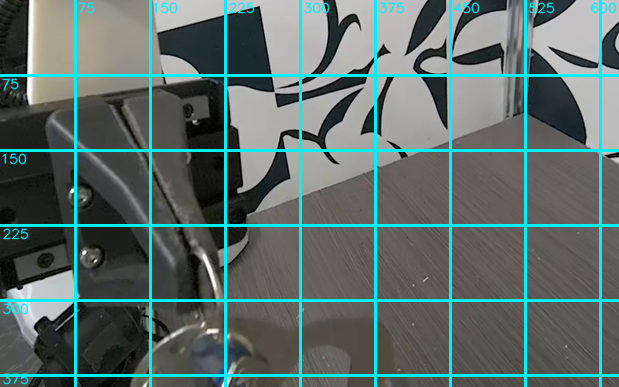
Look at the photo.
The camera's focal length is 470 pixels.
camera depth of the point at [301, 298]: 62 cm
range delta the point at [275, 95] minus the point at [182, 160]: 62 cm
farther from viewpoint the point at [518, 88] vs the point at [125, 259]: the point at [518, 88]
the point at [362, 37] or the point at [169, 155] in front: the point at [169, 155]
